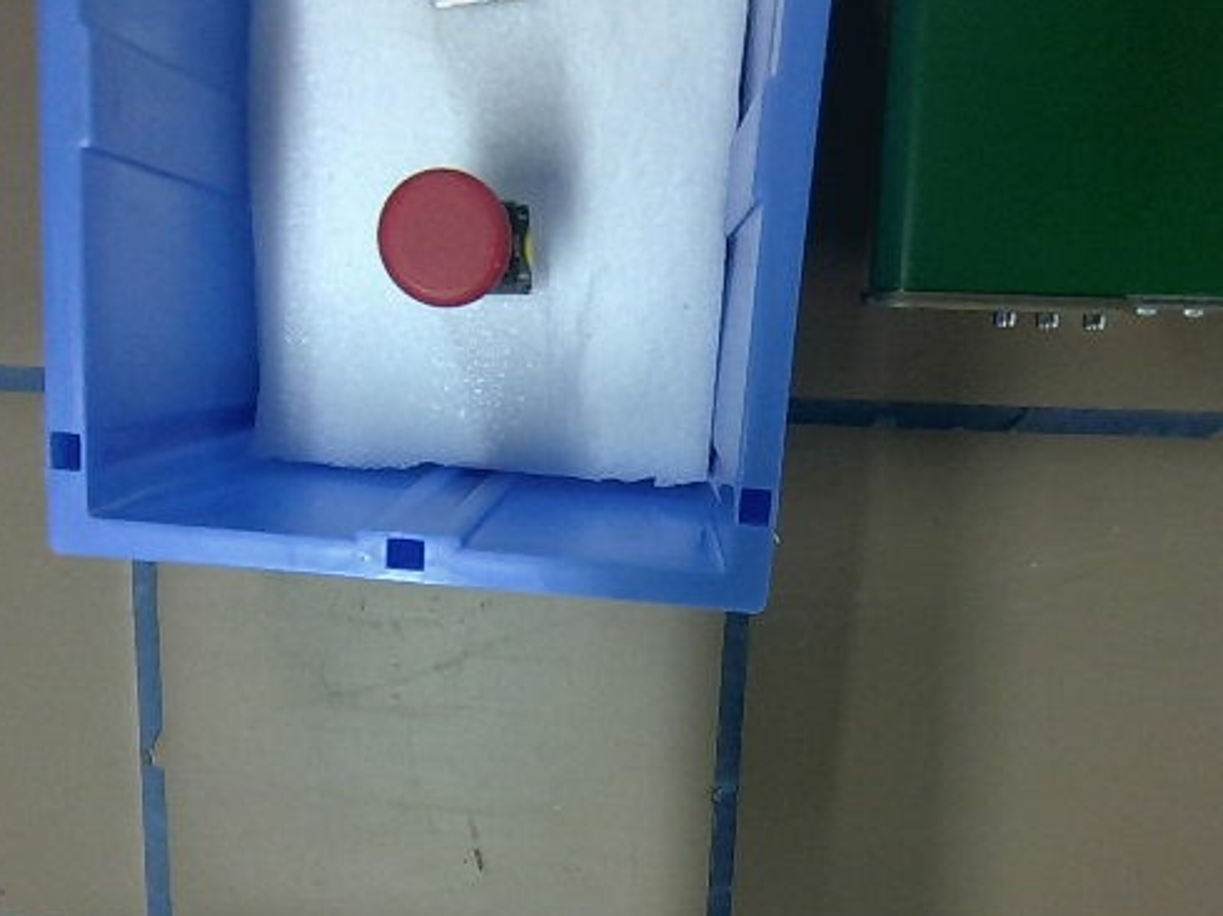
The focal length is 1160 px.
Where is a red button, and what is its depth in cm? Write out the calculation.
Location: (445, 240)
Edge pixels: (445, 170), (445, 305)
Apparent size = 305 − 170 = 135 px
Real size ≈ 3.7 cm
Distance = focal length × real size ÷ apparent size = 1160 × 3.7 ÷ 135 = 31.8 cm
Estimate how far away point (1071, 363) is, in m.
0.44
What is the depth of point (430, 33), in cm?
38.9
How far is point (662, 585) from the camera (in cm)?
31.7
